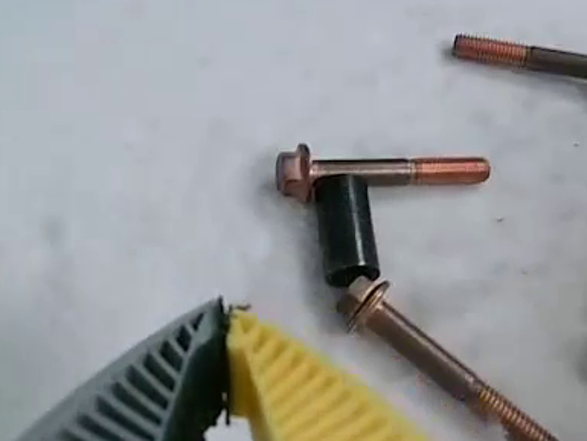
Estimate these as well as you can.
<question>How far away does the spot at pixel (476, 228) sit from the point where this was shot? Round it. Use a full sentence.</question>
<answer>Looking through the camera, the spot at pixel (476, 228) is about 23 centimeters away.</answer>
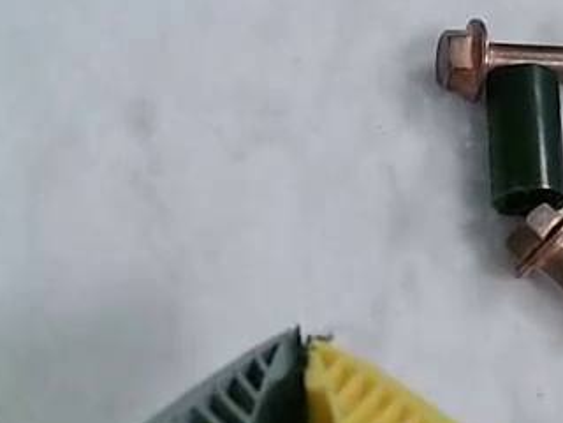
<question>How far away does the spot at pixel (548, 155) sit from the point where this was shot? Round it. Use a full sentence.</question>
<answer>Looking through the camera, the spot at pixel (548, 155) is about 18 centimeters away.</answer>
